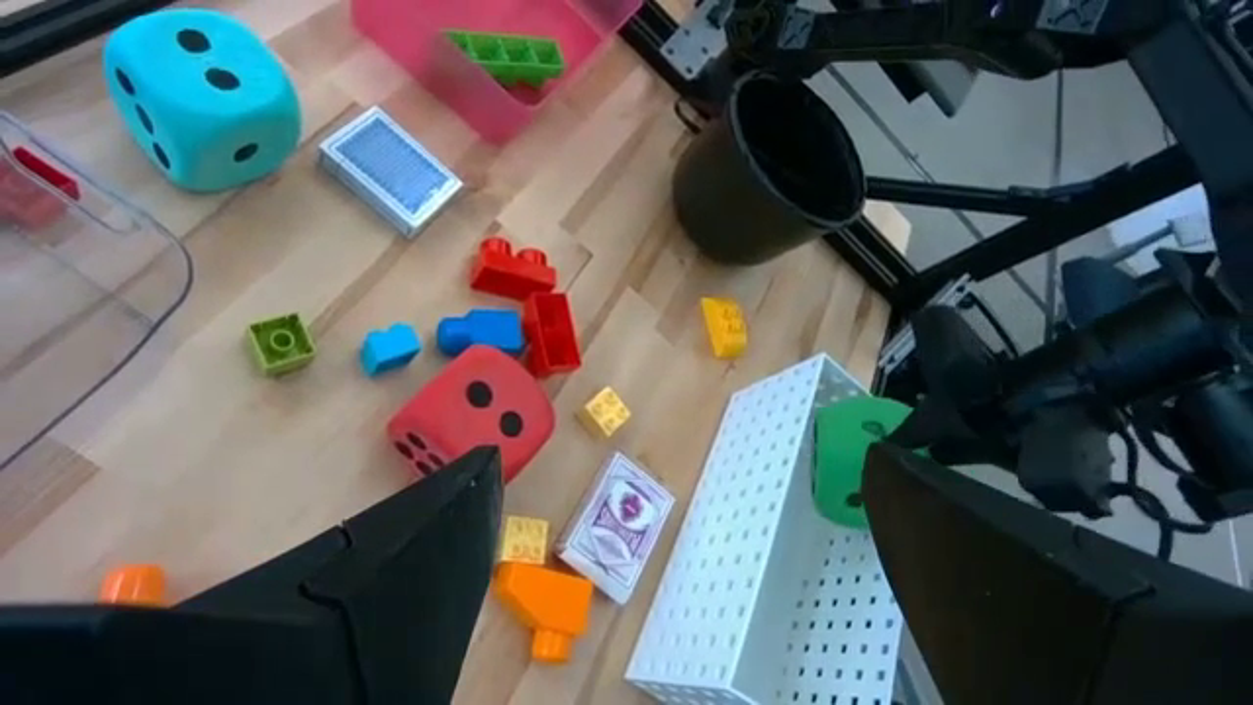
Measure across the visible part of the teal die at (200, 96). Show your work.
Actual span ≈ 10.6 cm
Opposite edges: (132, 134), (275, 55)
Span in the image = √((275 - 132)² + (134 - 55)²) = 163 px
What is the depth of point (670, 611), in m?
0.476
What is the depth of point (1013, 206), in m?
0.687
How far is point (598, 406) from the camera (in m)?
0.520
